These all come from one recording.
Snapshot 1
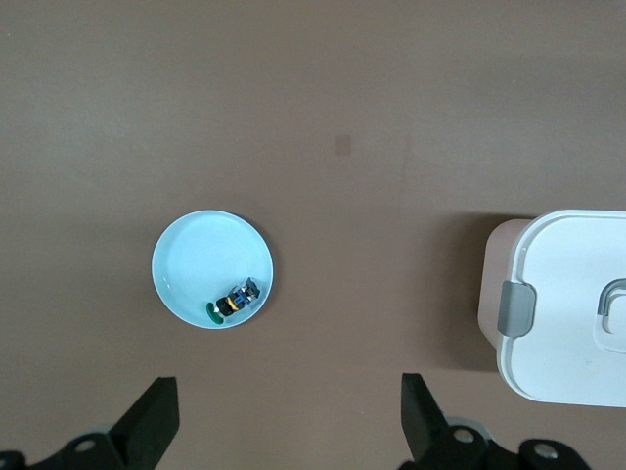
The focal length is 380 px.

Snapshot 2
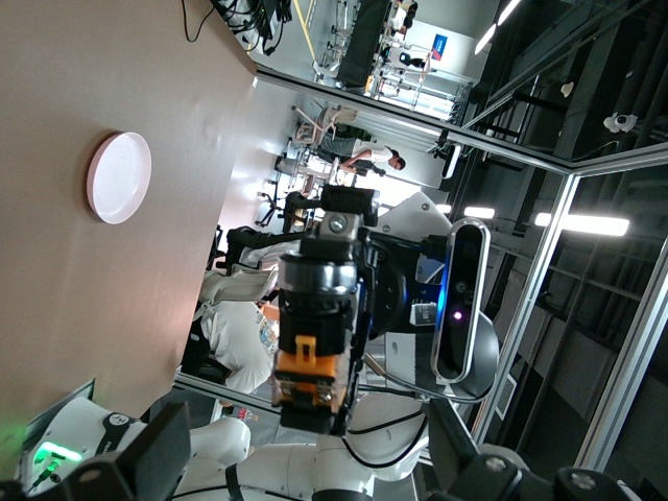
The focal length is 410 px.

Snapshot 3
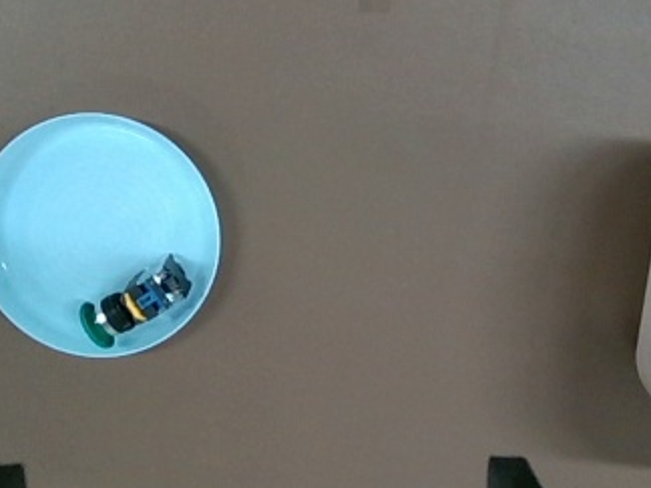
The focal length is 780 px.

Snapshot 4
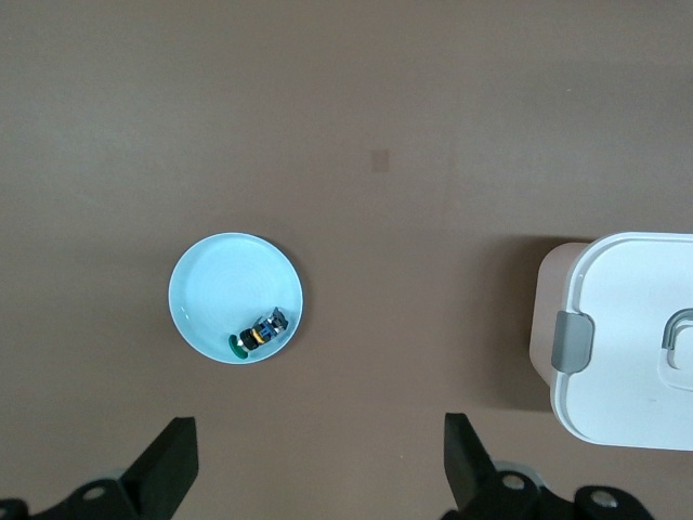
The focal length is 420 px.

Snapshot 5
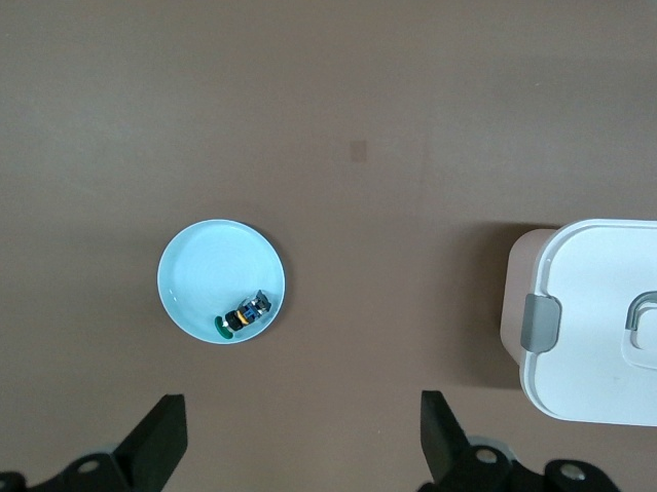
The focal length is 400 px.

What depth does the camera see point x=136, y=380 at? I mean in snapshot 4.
Approximately 61 cm.
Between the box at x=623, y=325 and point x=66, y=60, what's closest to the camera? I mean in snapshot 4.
The box at x=623, y=325 is nearer.
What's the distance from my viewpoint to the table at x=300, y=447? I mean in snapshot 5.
I'd estimate 63 cm.
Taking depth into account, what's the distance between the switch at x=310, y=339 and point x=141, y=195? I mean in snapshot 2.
Roughly 80 cm.
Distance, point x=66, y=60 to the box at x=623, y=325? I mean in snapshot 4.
The distance is about 74 cm.
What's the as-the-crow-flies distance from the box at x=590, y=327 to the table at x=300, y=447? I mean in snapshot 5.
My estimate is 45 cm.
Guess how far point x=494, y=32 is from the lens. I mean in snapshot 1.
54 cm, roughly.
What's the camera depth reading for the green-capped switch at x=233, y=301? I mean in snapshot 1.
56 cm.
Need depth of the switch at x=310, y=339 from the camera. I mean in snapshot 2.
I'd estimate 23 cm.
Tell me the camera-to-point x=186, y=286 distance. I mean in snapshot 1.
Roughly 59 cm from the viewpoint.
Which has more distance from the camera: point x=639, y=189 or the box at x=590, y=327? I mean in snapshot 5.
Point x=639, y=189 is the more distant one.
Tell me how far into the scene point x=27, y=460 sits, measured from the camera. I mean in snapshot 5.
That's 64 cm.
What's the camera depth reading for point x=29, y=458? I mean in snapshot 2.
77 cm from the camera.
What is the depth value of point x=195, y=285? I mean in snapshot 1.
The camera is 59 cm from point x=195, y=285.
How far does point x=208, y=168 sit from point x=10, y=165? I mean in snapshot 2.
Around 73 cm.
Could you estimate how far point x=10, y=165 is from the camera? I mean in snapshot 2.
Depth: 56 cm.
